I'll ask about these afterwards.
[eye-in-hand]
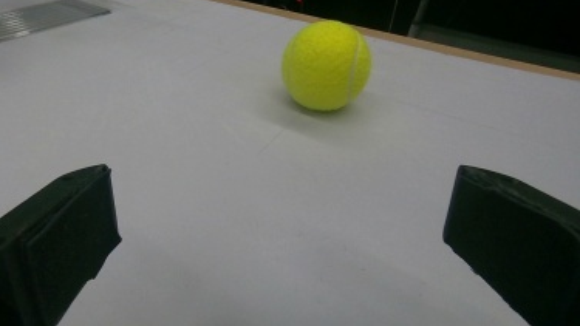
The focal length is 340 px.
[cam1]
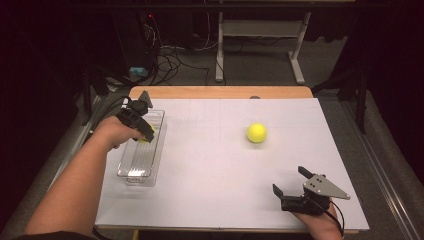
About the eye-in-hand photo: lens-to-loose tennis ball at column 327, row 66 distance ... 22.6 cm.
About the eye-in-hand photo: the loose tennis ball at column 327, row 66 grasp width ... 6.3 cm.
